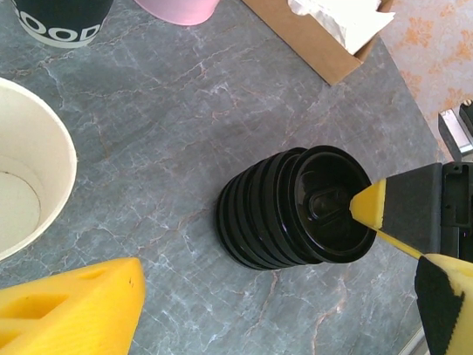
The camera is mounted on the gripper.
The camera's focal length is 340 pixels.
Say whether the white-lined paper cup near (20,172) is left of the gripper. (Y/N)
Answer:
Y
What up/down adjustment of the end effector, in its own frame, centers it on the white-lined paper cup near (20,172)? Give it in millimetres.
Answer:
Down: 43 millimetres
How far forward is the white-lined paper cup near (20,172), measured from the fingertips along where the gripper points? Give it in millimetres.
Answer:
Approximately 126 millimetres
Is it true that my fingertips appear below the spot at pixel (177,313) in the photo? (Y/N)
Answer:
N
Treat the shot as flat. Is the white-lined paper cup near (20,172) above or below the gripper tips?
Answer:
Above
